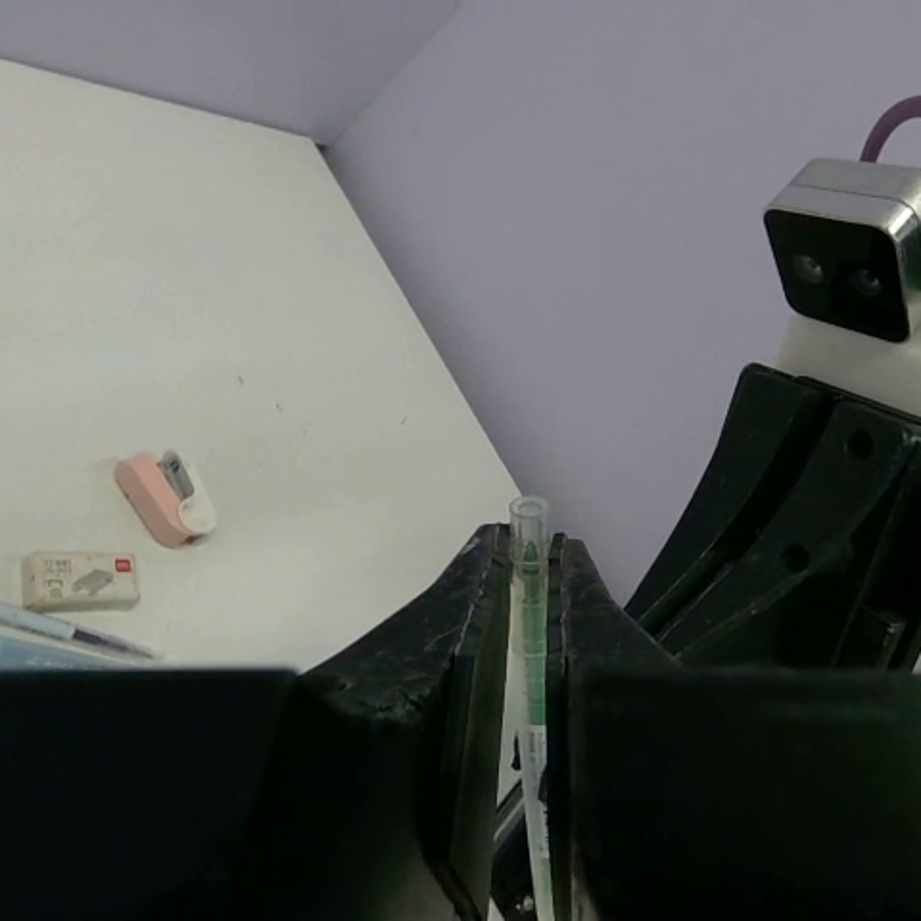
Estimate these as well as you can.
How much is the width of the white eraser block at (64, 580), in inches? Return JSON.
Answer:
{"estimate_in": 1.2}
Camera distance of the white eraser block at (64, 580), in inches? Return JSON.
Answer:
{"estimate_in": 16.1}
